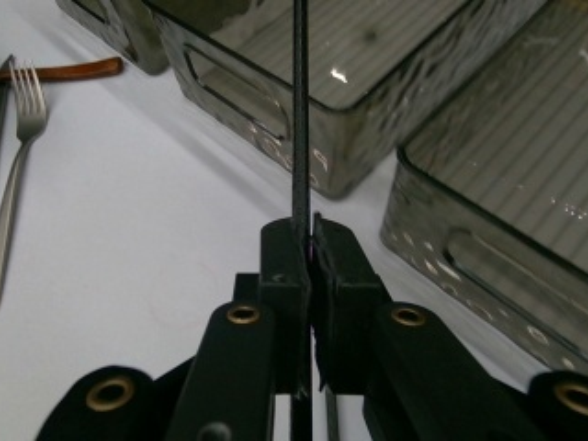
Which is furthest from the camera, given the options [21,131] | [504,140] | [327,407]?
[21,131]

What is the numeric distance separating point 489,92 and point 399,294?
119mm

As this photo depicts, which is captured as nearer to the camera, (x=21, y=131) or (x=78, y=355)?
(x=78, y=355)

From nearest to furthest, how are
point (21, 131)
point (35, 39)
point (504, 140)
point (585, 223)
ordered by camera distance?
1. point (585, 223)
2. point (504, 140)
3. point (21, 131)
4. point (35, 39)

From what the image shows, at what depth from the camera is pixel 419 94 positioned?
22.4 centimetres

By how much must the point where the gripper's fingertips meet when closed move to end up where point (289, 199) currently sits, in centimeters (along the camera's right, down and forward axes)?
(-0.3, -1.9, 12.8)

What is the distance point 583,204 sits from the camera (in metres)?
0.227

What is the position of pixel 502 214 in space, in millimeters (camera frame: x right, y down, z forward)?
(113, -4, 227)

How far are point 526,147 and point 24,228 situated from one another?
12.43 inches

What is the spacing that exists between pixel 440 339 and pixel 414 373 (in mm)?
10

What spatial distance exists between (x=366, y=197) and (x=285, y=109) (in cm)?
7.5

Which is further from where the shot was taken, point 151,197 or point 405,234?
point 151,197

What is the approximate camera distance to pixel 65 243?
23.9cm

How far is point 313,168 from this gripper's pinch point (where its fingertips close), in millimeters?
116

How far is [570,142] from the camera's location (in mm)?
246

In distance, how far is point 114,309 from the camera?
21.7cm

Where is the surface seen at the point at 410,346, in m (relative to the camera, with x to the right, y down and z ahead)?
(0.018, 0.019, 0.062)

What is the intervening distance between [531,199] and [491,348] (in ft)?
0.290

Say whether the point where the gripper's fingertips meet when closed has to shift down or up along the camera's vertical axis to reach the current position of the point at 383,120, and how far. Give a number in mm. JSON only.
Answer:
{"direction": "up", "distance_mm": 57}

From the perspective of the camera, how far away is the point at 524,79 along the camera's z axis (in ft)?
0.885

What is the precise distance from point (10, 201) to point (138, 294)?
0.120 metres

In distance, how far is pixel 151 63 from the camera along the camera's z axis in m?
0.293

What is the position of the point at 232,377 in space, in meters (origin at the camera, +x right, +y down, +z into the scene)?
(-0.008, 0.021, 0.054)

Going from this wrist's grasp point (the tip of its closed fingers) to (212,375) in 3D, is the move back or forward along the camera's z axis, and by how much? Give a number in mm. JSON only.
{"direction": "back", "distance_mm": 59}

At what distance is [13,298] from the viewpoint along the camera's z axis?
224 mm

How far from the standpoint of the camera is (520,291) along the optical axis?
175 mm
